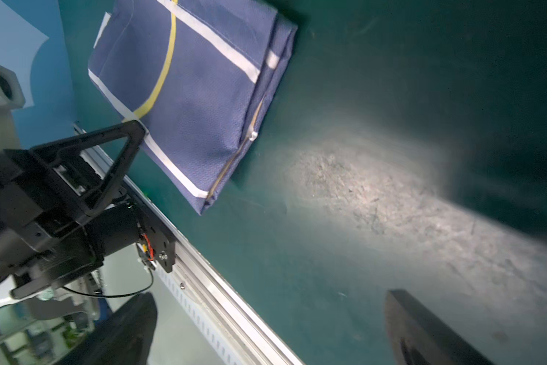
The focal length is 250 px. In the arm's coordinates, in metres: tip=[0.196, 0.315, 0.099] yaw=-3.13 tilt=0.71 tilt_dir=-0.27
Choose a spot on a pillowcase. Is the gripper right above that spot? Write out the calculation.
Pillowcase: pixel (194, 76)
Going straight down, the gripper lands at: (352, 226)
Gap right in the image ≈ -0.131 m
Gap up in the image ≈ 0.092 m
Image right, in the arm's axes = (cos(yaw), sin(yaw)) = (cos(-3.13), sin(-3.13)) = (-1.000, -0.012)
Image up, in the arm's axes = (-sin(yaw), cos(yaw)) = (0.012, -1.000)
Move = gap right × image right + gap up × image up = -0.131 × (-1.000, -0.012) + 0.092 × (0.012, -1.000) = (0.132, -0.090) m
New position = tip + move = (0.196, 0.315) + (0.132, -0.090) = (0.328, 0.225) m
Distance to move = √(0.132² + (-0.090)²) = 0.160 m
Lined up (within 0.02 m)? 0.160 ≥ 0.02, so no
